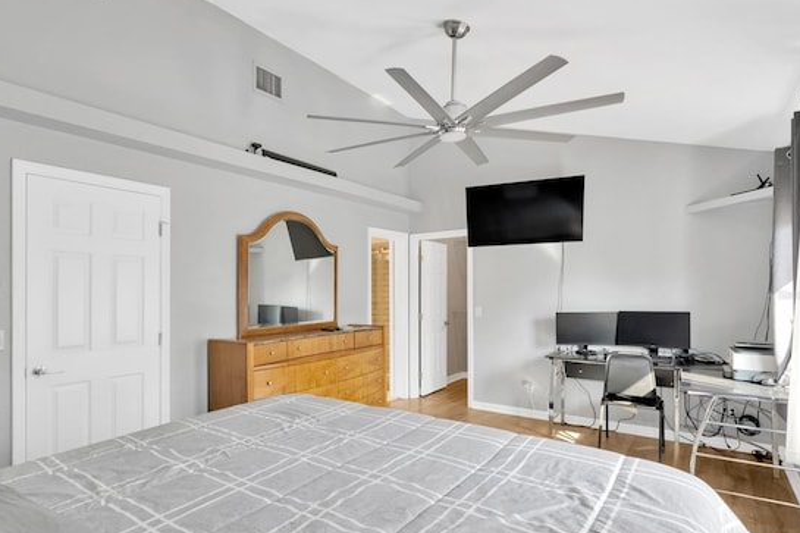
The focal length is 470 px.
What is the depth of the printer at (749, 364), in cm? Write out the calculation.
Endpoints: (728, 361), (776, 361)
Real size: about 31.4 cm
Size in the image = 776 - 728 = 48 px
Depth = focal length * real size / size in the image = 470 * 31.4 / 48 = 307.5 cm
